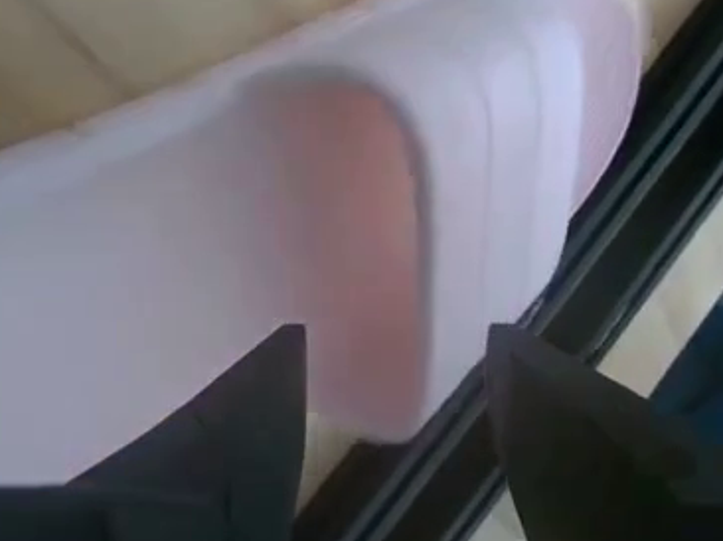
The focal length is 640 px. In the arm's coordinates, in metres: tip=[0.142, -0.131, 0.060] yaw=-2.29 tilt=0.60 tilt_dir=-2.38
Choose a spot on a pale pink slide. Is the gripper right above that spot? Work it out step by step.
Pale pink slide: at (214, 251)
Where the gripper would land: (223, 213)
Error right in the image ≈ -0.003 m
Error up in the image ≈ -0.010 m
Image right, in the arm's axes = (cos(yaw), sin(yaw)) = (cos(-2.29), sin(-2.29)) = (-0.659, -0.752)
Image up, in the arm's axes = (-sin(yaw), cos(yaw)) = (0.752, -0.659)
Move = error right × image right + error up × image up = -0.003 × (-0.659, -0.752) + (-0.010) × (0.752, -0.659) = (-0.006, 0.009) m
New position = tip + move = (0.142, -0.131) + (-0.006, 0.009) = (0.136, -0.122) m
Length of the move = √((-0.006)² + 0.009²) = 0.011 m
Lined up (within 0.02 m)? 0.011 < 0.02, so yes
